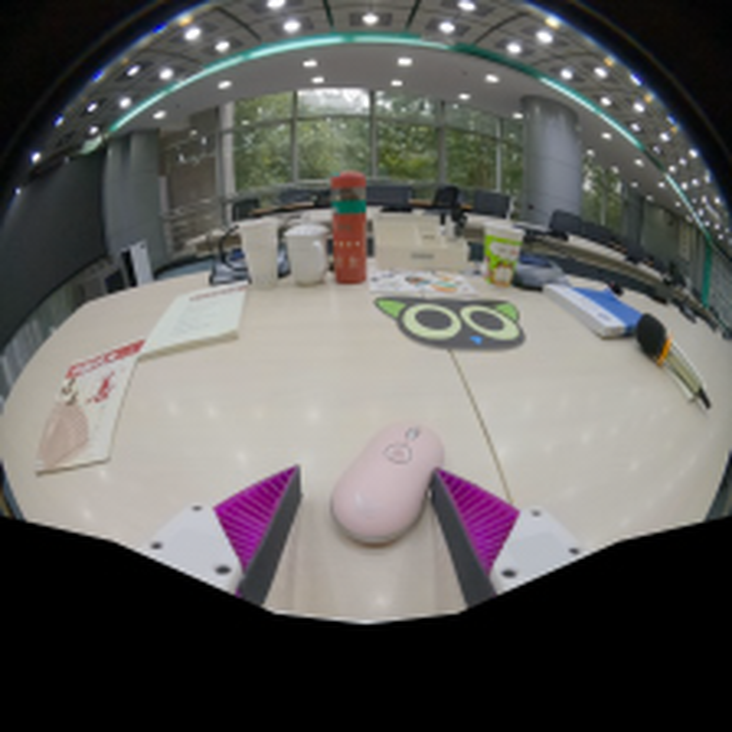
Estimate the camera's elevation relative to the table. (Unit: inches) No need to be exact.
Approx. 7 inches
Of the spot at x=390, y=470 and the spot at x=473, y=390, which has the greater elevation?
The spot at x=390, y=470
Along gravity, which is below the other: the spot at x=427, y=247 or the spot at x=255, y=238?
The spot at x=427, y=247
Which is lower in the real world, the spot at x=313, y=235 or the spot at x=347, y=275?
The spot at x=347, y=275
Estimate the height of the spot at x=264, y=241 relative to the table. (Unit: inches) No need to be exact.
Approx. 4 inches
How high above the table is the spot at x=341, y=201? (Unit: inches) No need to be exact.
Approx. 6 inches
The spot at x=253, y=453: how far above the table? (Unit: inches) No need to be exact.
Approx. 0 inches
